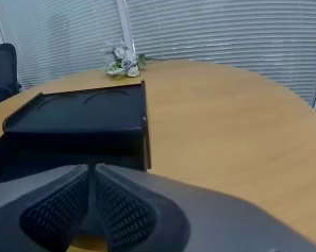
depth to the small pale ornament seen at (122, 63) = 20 in
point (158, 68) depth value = 23 in
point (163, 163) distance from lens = 9 in
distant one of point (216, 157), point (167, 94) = point (167, 94)
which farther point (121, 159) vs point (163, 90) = point (163, 90)
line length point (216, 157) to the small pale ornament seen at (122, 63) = 16 in
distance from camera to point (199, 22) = 26 in
